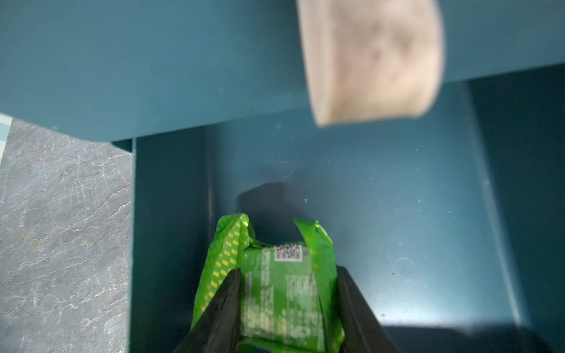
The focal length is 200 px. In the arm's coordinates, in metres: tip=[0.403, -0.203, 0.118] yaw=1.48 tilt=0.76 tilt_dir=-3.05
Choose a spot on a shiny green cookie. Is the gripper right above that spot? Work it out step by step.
Shiny green cookie: pixel (284, 293)
Going straight down, the gripper lands at: (285, 282)
Offset right in the image ≈ 0.003 m
Offset up in the image ≈ 0.000 m
Image right, in the arm's axes = (cos(yaw), sin(yaw)) = (cos(1.48), sin(1.48)) = (0.091, 0.996)
Image up, in the arm's axes = (-sin(yaw), cos(yaw)) = (-0.996, 0.091)
Move = offset right × image right + offset up × image up = 0.003 × (0.091, 0.996) + 0.000 × (-0.996, 0.091) = (0.000, 0.003) m
New position = tip + move = (0.403, -0.203) + (0.000, 0.003) = (0.403, -0.200) m
Length of the move = √(0.000² + 0.003²) = 0.003 m
Lined up (within 0.02 m)? 0.003 < 0.02, so yes
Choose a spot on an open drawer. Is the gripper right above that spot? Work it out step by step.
Open drawer: pixel (382, 214)
Going straight down, the gripper lands at: (285, 282)
Offset right in the image ≈ 0.056 m
Offset up in the image ≈ 0.032 m
Image right, in the arm's axes = (cos(yaw), sin(yaw)) = (cos(1.48), sin(1.48)) = (0.091, 0.996)
Image up, in the arm's axes = (-sin(yaw), cos(yaw)) = (-0.996, 0.091)
Move = offset right × image right + offset up × image up = 0.056 × (0.091, 0.996) + 0.032 × (-0.996, 0.091) = (-0.027, 0.059) m
New position = tip + move = (0.403, -0.203) + (-0.027, 0.059) = (0.376, -0.144) m
Length of the move = √((-0.027)² + 0.059²) = 0.065 m
Lined up (within 0.02 m)? 0.065 ≥ 0.02, so no
